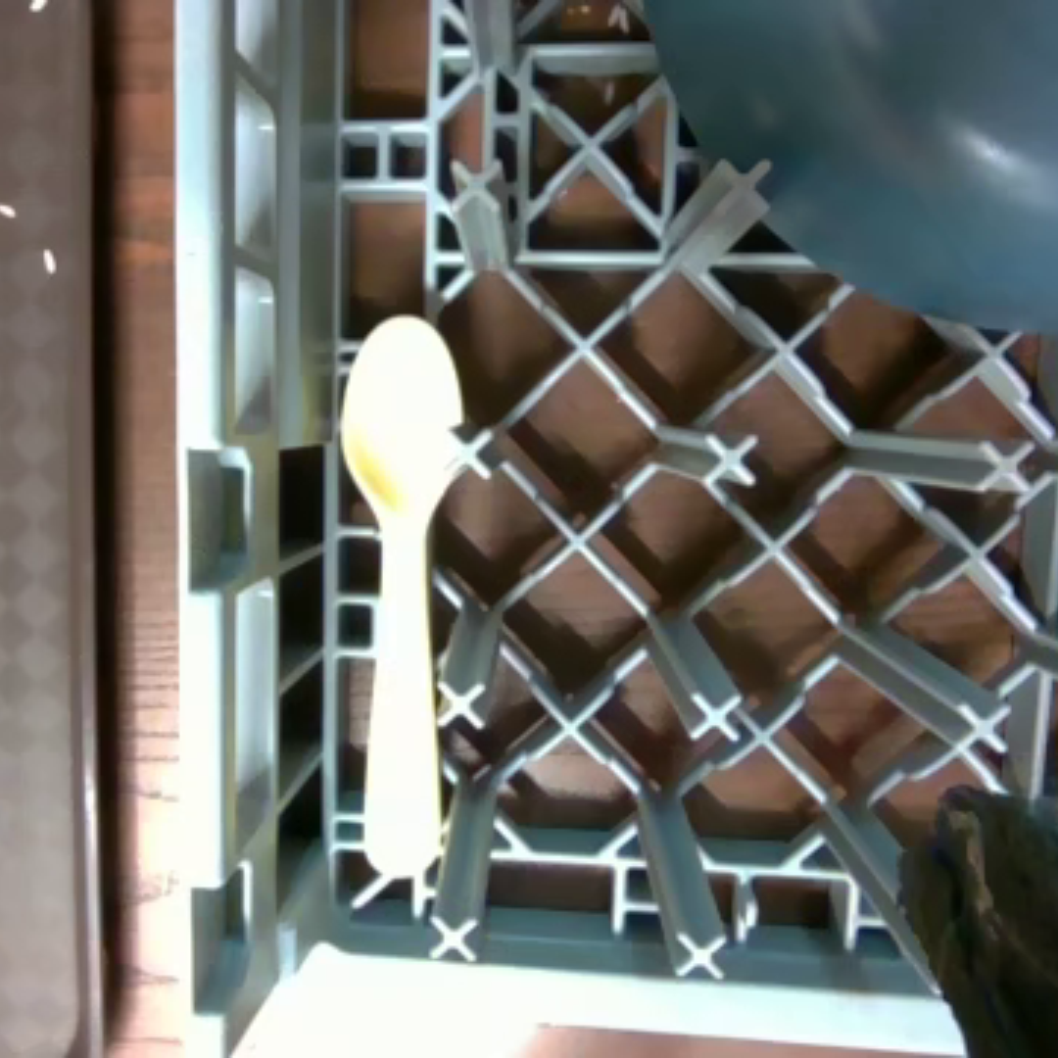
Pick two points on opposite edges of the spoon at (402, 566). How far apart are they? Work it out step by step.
Physical size ≈ 16.0 cm
Edge pixels: (402, 318), (402, 877)
Apparent size = 877 - 318 = 559 px
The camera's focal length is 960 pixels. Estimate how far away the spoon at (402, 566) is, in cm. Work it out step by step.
Depth = focal length × physical size / apparent size = 960 × 16.0 / 559 = 27.5 cm
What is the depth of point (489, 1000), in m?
0.275
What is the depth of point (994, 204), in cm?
18.0
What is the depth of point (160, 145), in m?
0.286
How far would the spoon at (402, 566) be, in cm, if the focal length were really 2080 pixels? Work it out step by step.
Depth = focal length × physical size / apparent size = 2080 × 16.0 / 559 = 59.5 cm
